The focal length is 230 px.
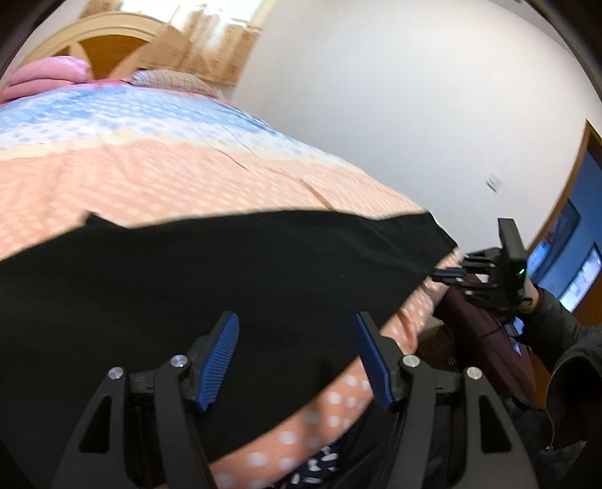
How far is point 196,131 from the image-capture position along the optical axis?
43.9 centimetres

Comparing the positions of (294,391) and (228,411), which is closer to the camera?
(228,411)

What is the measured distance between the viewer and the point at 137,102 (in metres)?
0.499

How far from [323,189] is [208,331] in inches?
13.28

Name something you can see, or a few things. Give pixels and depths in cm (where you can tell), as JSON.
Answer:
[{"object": "doorway", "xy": [572, 226]}, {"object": "white wall", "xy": [414, 94], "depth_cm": 105.0}]

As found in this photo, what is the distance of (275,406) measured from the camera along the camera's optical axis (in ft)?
0.371

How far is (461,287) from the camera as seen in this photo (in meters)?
0.264

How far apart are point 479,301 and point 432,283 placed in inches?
4.09

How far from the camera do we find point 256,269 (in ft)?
0.552

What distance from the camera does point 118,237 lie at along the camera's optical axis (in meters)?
0.119

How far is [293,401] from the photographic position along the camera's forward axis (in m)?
0.120

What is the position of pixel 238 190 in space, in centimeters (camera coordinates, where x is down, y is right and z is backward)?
(-8.1, -6.8, -26.8)

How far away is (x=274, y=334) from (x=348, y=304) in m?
0.081

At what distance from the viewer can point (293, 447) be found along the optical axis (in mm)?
105

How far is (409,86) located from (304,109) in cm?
88.5

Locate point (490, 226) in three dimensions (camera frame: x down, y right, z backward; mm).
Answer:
(-188, 1182, -1005)

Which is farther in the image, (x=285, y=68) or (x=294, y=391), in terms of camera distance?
(x=285, y=68)

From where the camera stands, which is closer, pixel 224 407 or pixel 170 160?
pixel 224 407
